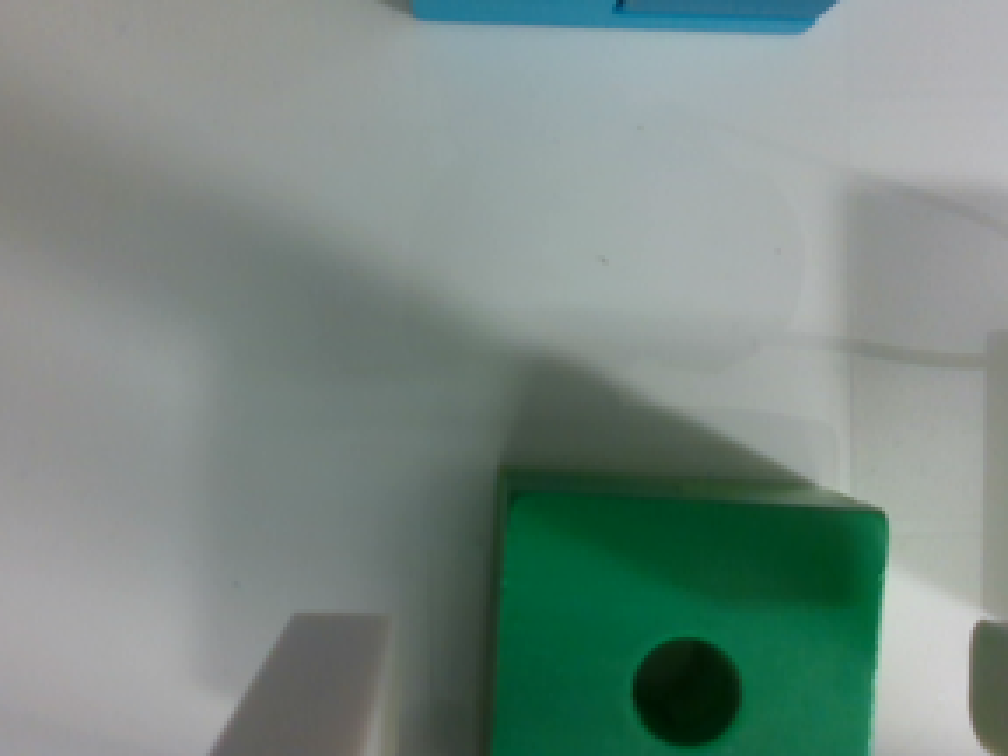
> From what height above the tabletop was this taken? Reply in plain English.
The camera is 19.8 cm above the tabletop.
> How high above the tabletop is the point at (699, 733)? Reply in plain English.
Measured up from the tabletop, the point at (699, 733) is at 2.8 cm.
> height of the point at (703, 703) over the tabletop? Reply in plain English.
Relative to the tabletop, the height of the point at (703, 703) is 2.2 cm.
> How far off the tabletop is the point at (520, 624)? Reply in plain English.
Relative to the tabletop, the height of the point at (520, 624) is 3.0 cm.
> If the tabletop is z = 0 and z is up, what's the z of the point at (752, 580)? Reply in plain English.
Measured up from the tabletop, the point at (752, 580) is at 3.1 cm.
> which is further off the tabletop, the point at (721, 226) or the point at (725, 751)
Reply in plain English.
Of the point at (721, 226) and the point at (725, 751), the point at (725, 751) is higher.
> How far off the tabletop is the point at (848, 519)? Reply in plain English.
Relative to the tabletop, the height of the point at (848, 519) is 3.2 cm.
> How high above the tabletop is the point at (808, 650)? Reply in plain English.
The point at (808, 650) is 3.1 cm above the tabletop.
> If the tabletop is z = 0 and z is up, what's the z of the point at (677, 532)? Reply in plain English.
Relative to the tabletop, the height of the point at (677, 532) is 3.1 cm.
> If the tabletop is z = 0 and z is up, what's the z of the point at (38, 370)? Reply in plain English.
Relative to the tabletop, the height of the point at (38, 370) is 0.0 cm.
